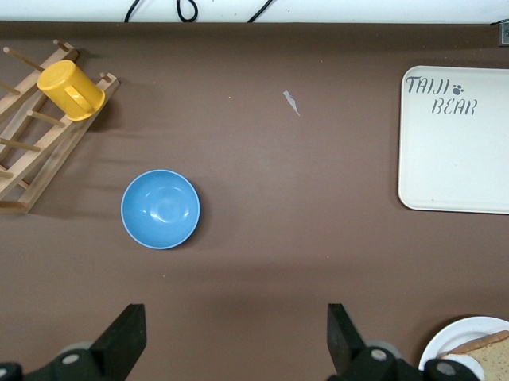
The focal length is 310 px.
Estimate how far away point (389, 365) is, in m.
0.098
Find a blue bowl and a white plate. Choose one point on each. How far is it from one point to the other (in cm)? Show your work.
Blue bowl: at (160, 209), depth ≈ 55.8 cm
White plate: at (471, 329), depth ≈ 52.6 cm
Difference in the image plane ≈ 58.1 cm
Depth difference = 55.8 − 52.6 = 3.2 cm
Total distance = √(difference in the image plane² + depth difference²) = √(58.1² + 3.2²) = 58.2 cm
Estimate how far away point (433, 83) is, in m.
0.564
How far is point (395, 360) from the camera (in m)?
0.101
